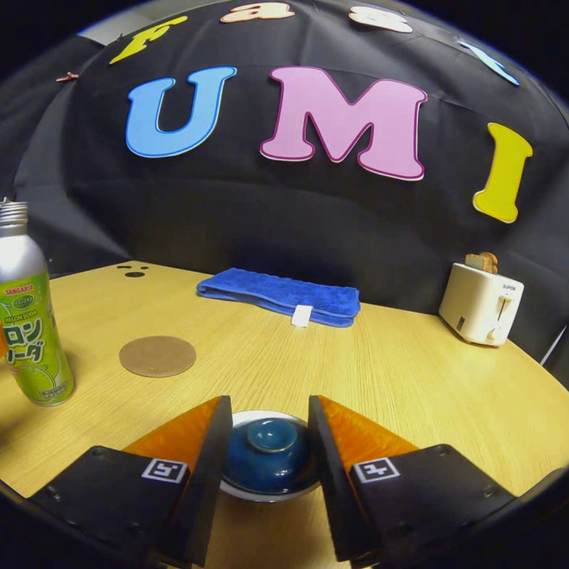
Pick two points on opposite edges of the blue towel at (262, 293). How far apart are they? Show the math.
Physical size ≈ 38.1 cm
Edge pixels: (199, 283), (359, 309)
Size in pixels = sqrt((359 - 199)^2 + (309 - 283)^2) = 162 px
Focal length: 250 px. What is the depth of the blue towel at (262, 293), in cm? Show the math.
Distance from the camera = focal length * physical size / size in pixels = 250 * 38.1 / 162 = 58.8 cm
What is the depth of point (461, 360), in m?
0.35
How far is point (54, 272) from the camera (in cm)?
64.3
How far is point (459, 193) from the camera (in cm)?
45.1
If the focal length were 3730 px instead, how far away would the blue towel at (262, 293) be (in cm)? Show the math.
Distance from the camera = focal length * physical size / size in pixels = 3730 * 38.1 / 162 = 877.2 cm
